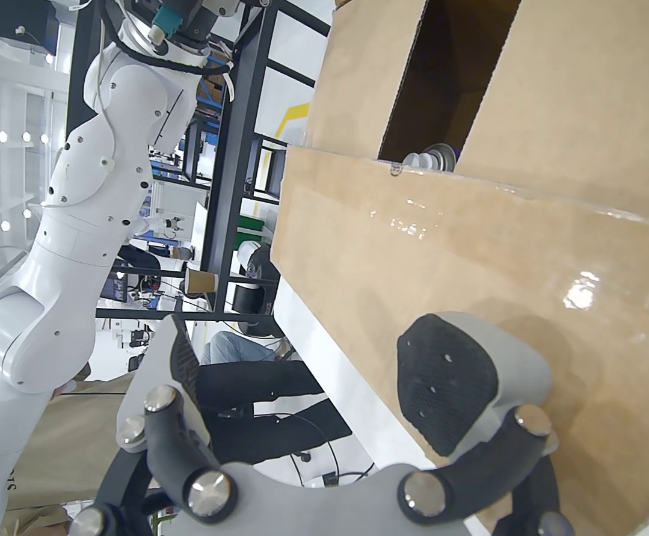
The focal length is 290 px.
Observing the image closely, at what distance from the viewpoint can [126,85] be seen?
10.54 inches

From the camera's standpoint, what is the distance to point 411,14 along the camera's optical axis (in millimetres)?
182

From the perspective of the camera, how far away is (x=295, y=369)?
3.530 feet

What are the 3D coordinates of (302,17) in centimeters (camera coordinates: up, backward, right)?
(57.0, -65.5, -5.4)

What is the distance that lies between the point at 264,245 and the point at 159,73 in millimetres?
1325

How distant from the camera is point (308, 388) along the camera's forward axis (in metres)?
1.091

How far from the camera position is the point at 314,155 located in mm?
254

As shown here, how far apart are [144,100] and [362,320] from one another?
0.974 feet

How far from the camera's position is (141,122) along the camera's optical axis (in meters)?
0.285

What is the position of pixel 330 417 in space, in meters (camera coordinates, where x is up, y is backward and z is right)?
(-0.571, -1.050, 0.011)

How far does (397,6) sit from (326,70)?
0.087 m

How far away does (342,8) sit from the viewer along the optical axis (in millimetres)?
247

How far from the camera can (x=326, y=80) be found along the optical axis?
26.3 cm

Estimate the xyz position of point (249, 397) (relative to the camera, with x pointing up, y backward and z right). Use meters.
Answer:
(-0.449, -0.951, -0.262)

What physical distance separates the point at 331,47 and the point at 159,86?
16.9 centimetres

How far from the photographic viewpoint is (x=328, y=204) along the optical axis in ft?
0.766
